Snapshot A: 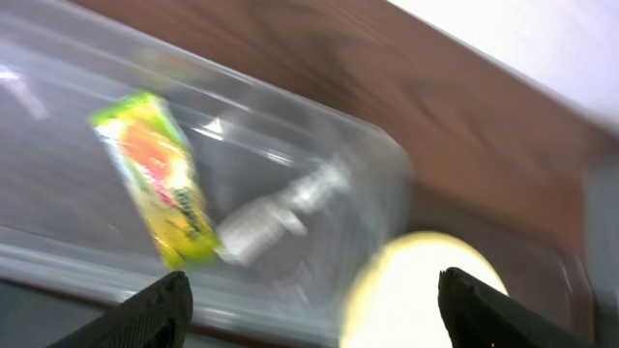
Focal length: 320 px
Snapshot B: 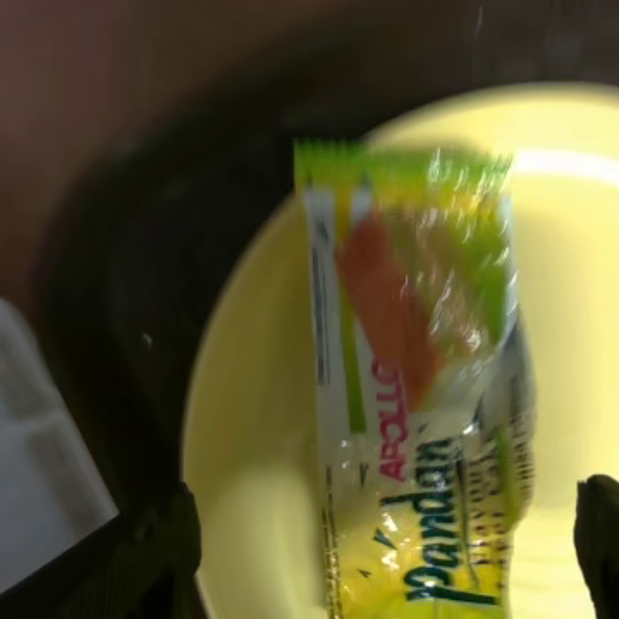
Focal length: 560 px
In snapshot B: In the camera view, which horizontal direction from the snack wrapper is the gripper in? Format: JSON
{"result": "left"}

